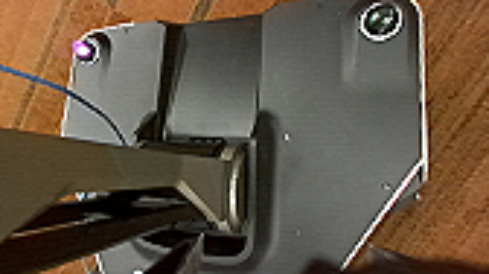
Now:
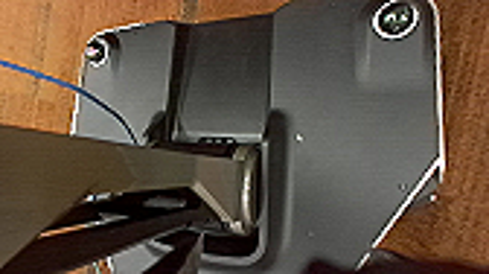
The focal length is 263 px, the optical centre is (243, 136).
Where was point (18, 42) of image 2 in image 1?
out of view
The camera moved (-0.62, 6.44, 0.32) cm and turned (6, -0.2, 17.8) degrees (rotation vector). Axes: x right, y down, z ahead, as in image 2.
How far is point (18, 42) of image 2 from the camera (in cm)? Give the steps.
Same point in image 1: out of view, so can't triangulate
Estimated depth ≈ 101.4 cm
